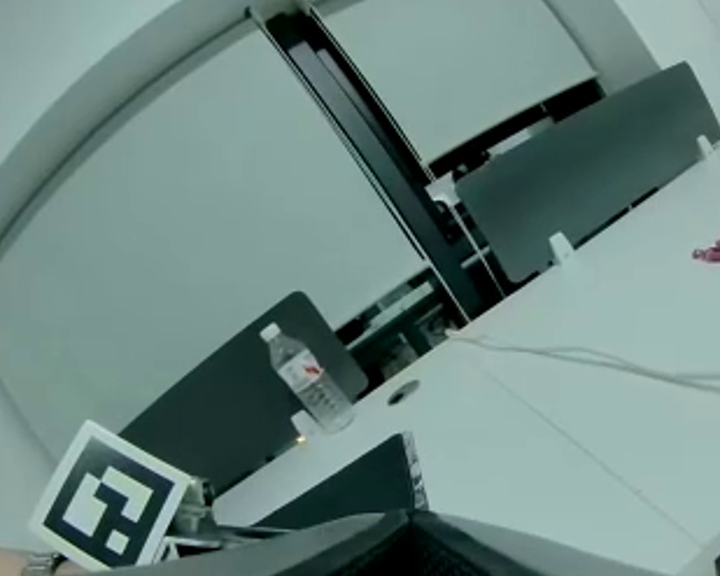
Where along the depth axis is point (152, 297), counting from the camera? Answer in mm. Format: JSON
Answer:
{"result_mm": 864}
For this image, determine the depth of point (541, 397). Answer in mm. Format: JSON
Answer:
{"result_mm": 316}
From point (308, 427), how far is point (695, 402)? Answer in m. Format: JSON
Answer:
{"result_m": 0.644}
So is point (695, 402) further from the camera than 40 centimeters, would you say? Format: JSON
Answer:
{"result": false}
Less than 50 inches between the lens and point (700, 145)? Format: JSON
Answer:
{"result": true}
